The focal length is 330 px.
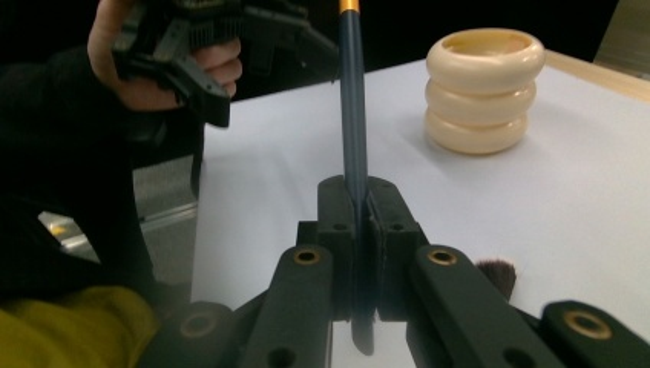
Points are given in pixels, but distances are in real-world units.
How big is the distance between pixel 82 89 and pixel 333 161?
239 millimetres

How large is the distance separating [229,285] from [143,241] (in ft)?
1.007

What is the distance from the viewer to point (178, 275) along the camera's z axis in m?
1.234

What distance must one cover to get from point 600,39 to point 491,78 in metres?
1.229

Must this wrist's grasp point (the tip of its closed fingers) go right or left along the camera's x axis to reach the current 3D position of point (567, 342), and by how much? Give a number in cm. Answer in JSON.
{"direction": "right", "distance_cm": 2.8}

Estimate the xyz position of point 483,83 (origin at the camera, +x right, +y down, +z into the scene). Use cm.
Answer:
(13.7, -8.6, 28.5)

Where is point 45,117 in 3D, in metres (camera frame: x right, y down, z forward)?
(-0.253, -0.060, 0.299)

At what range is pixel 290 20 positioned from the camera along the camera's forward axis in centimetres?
23.6

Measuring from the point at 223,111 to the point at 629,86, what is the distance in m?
0.531

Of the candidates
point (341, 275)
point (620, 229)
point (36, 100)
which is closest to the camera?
point (341, 275)

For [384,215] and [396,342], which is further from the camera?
[396,342]

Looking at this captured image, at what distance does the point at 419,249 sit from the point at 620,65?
1730mm

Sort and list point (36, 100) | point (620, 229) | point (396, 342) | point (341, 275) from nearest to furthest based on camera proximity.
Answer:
1. point (341, 275)
2. point (396, 342)
3. point (620, 229)
4. point (36, 100)

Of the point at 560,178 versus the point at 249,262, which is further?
the point at 560,178

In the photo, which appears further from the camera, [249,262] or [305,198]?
[305,198]

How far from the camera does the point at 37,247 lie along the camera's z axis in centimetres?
34.5

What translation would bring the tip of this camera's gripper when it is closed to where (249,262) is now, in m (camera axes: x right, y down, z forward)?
(-0.070, 0.058, 0.158)

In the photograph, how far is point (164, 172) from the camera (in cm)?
184.8

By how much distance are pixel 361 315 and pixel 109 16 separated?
0.254 m

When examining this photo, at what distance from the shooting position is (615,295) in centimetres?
20.5

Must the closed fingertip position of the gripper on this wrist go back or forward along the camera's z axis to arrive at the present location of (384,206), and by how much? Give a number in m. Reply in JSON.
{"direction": "back", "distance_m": 0.024}

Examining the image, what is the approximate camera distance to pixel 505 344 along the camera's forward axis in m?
0.047

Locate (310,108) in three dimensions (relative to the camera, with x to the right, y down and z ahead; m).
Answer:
(-0.021, -0.110, 0.486)

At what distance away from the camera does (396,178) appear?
1.076 feet

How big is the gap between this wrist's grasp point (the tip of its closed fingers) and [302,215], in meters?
0.196

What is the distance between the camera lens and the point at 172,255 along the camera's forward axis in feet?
4.328

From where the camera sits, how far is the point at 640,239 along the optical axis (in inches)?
9.17
